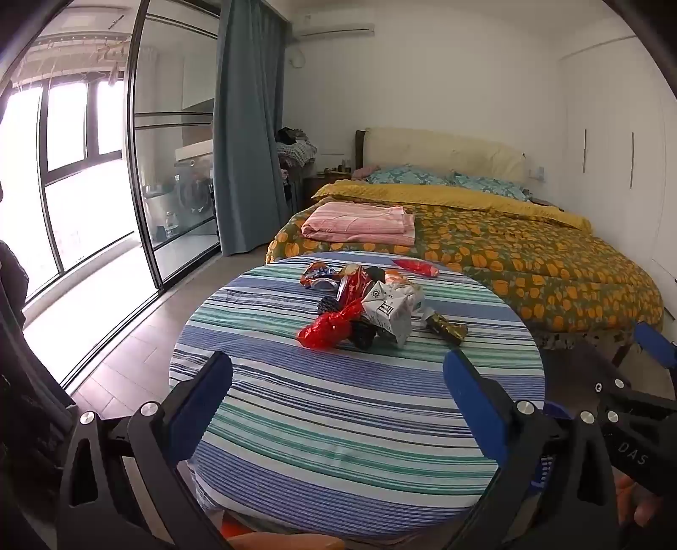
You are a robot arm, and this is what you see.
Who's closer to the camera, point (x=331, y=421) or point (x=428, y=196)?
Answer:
point (x=331, y=421)
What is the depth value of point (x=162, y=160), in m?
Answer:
2.1 metres
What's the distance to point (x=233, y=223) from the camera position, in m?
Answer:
1.8 metres
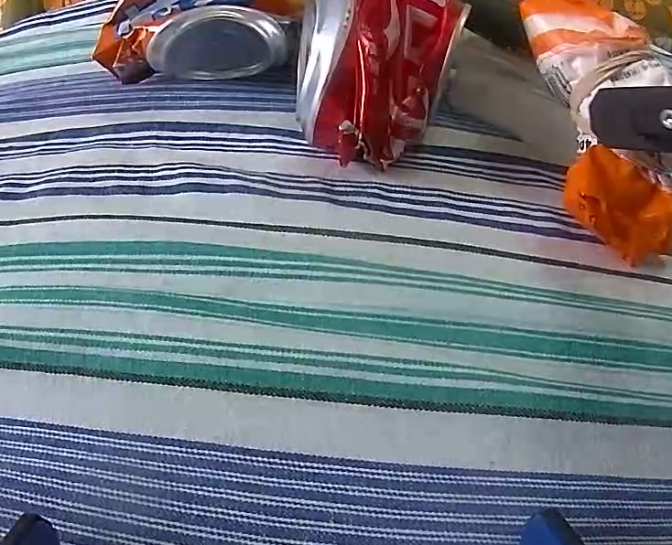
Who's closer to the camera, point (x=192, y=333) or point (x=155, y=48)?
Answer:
point (x=192, y=333)
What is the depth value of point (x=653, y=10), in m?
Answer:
0.4 metres
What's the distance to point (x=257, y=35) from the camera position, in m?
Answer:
0.2 metres
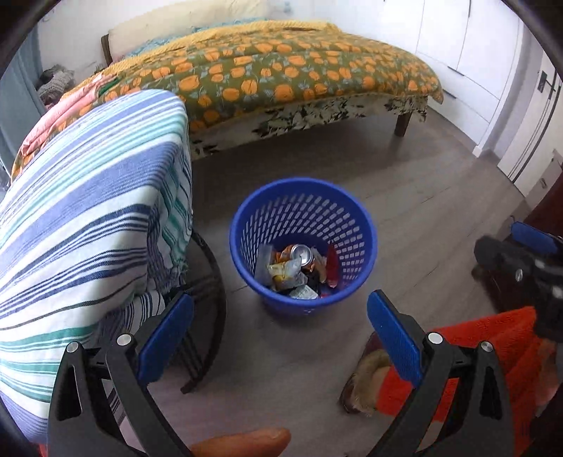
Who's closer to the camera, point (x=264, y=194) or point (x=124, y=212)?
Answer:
point (x=124, y=212)
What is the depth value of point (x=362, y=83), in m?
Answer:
0.5 metres
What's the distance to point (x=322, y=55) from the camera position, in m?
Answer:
0.5 metres
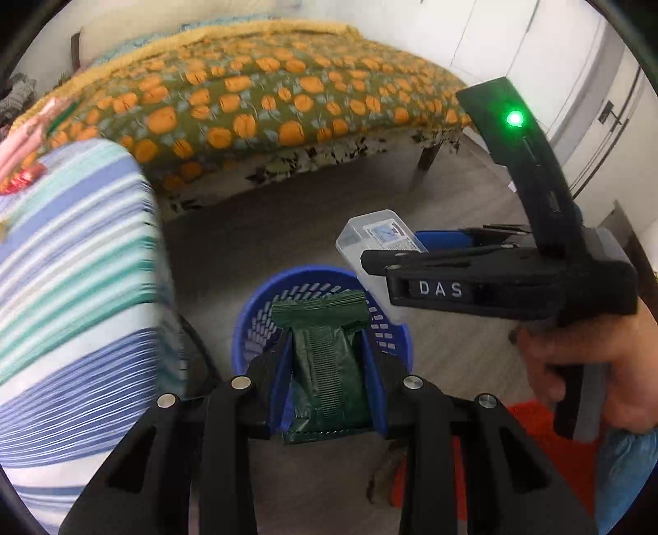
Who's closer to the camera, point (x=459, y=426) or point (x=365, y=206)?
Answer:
point (x=459, y=426)
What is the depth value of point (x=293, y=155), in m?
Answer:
0.6 metres
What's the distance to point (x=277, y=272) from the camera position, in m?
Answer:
0.7 metres
